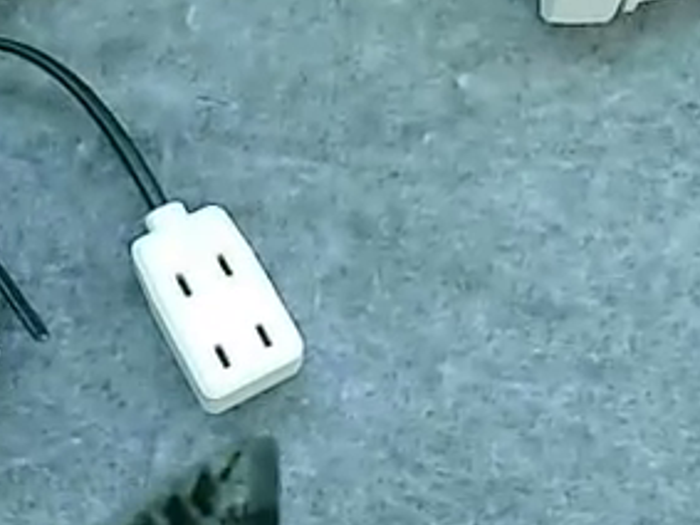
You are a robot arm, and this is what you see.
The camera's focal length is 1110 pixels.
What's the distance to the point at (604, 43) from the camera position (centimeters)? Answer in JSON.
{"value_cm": 31.0}
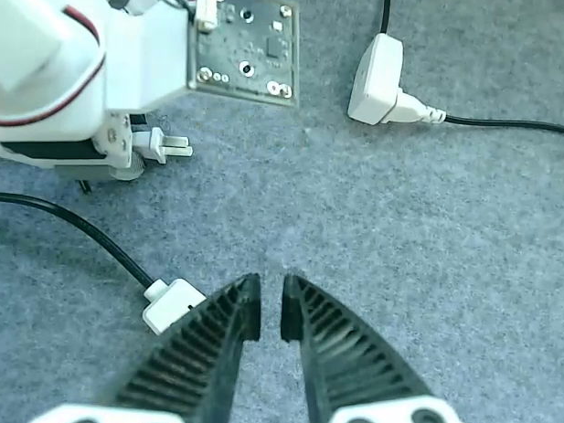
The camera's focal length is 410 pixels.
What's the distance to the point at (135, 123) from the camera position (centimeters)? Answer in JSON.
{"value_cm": 22.3}
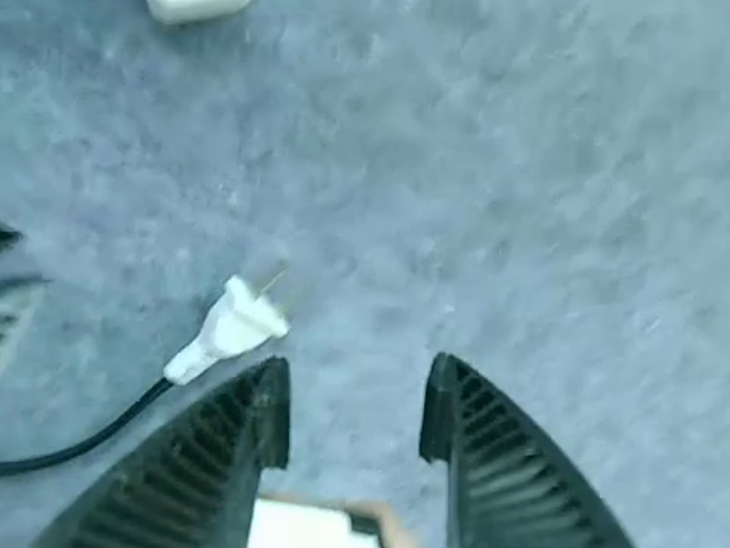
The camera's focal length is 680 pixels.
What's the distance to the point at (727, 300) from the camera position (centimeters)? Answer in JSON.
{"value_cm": 22.8}
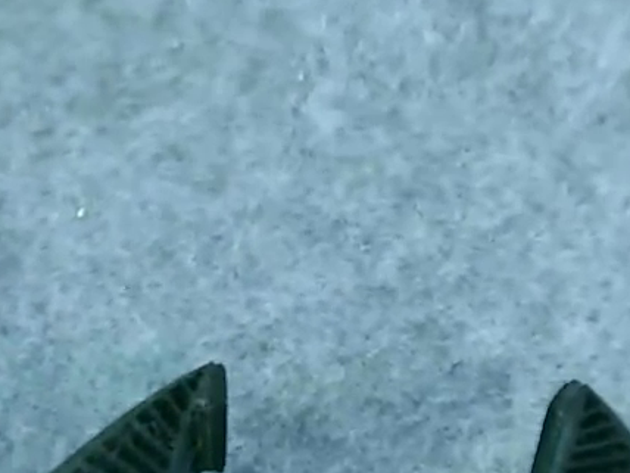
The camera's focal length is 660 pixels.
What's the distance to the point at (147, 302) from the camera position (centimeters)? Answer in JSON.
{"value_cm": 12.1}
